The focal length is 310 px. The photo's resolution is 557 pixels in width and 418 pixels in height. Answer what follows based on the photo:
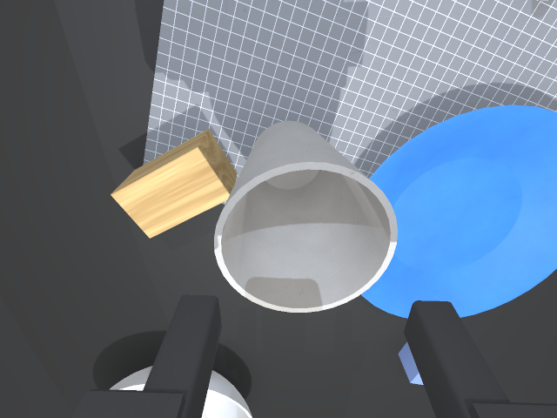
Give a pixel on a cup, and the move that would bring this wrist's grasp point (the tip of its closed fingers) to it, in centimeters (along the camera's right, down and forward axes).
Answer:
[303,225], offset (0.4, -2.6, 9.6)

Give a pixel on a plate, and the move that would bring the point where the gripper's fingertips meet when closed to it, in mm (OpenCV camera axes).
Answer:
[472,211], offset (150, -34, 150)

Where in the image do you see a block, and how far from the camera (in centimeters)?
(177, 185), 19.4 centimeters

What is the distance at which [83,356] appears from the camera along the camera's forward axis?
1.106 ft

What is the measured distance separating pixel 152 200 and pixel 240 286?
9.4 cm

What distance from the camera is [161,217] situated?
205 mm

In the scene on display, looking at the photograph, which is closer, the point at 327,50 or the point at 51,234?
the point at 327,50

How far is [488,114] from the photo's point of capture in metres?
0.198

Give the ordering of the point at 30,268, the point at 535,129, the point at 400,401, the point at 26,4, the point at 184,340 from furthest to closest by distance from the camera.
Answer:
1. the point at 400,401
2. the point at 30,268
3. the point at 535,129
4. the point at 26,4
5. the point at 184,340

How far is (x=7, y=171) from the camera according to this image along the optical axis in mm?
231

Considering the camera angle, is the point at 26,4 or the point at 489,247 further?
the point at 489,247

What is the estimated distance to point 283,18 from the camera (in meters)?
0.188

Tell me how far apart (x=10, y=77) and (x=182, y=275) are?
0.626 ft

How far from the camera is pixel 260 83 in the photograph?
20.6 centimetres

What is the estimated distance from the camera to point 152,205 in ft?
0.657

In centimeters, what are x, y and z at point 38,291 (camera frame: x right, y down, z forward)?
(-22.5, 7.7, 28.9)

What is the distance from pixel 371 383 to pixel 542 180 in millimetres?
292

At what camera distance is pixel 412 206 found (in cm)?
25.2

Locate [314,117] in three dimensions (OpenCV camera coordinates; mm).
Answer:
(26, -65, 218)

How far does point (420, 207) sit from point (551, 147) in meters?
0.094
